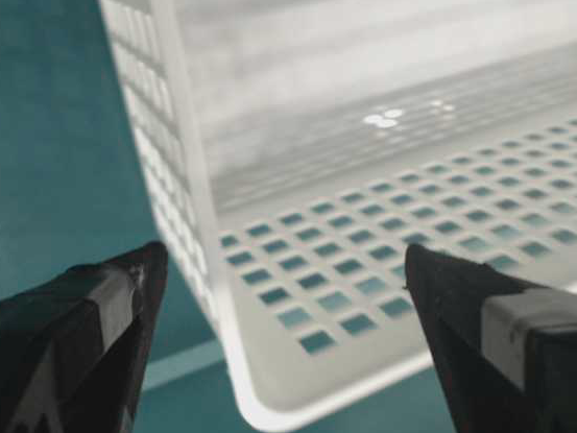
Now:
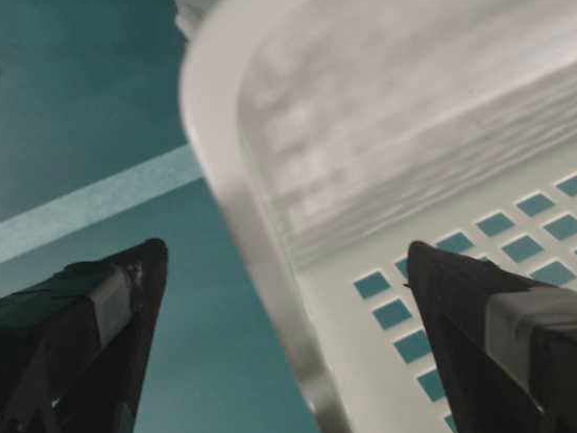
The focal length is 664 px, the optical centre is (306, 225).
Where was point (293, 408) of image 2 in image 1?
out of view
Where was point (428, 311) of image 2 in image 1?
on the gripper
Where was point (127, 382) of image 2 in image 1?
on the gripper
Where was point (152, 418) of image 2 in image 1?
out of view
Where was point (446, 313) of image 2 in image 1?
on the gripper
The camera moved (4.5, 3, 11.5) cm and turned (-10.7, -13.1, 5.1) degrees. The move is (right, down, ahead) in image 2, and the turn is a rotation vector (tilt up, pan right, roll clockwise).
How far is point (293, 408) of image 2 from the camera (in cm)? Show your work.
Same point in image 1: out of view, so can't triangulate
Depth by eye ≈ 27.2 cm
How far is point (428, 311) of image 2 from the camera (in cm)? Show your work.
Same point in image 1: it moves with the camera, so can't triangulate
Depth by eye ≈ 15.3 cm
